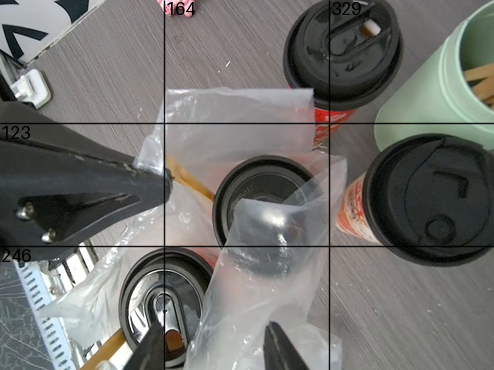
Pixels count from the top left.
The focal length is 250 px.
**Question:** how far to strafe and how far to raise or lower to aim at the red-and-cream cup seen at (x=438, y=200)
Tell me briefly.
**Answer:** 5.6 inches to the right and 0.3 inches up.

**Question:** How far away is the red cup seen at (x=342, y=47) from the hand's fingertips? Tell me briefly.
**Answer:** 8.0 inches in a straight line.

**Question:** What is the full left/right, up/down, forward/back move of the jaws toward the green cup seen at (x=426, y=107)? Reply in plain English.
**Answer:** Roughly 7.5 inches to the right, 1.9 inches up and 7.1 inches forward.

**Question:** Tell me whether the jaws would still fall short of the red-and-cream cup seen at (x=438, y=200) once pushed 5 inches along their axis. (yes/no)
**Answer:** No.

